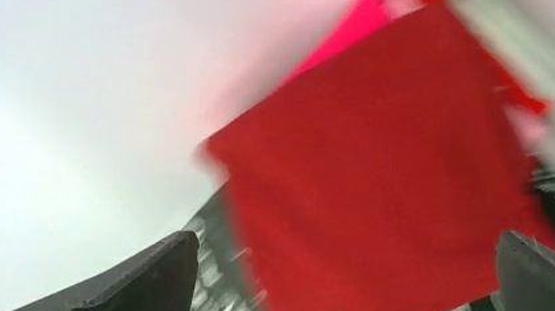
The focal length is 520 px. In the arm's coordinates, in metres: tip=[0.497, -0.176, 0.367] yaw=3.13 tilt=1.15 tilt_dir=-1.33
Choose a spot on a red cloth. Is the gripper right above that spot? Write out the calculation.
Red cloth: pixel (377, 185)
Going straight down, the gripper lands at: (551, 273)
Gap right in the image ≈ -0.114 m
Gap up in the image ≈ 0.072 m
Image right, in the arm's axes = (cos(yaw), sin(yaw)) = (cos(3.13), sin(3.13)) = (-1.000, 0.012)
Image up, in the arm's axes = (-sin(yaw), cos(yaw)) = (-0.012, -1.000)
Move = gap right * image right + gap up * image up = -0.114 * (-1.000, 0.012) + 0.072 * (-0.012, -1.000) = (0.113, -0.073) m
New position = tip + move = (0.497, -0.176) + (0.113, -0.073) = (0.610, -0.249) m
Distance to move = sqrt(0.113^2 + (-0.073)^2) = 0.135 m
Lined up (within 0.02 m)? 0.135 >= 0.02, so no
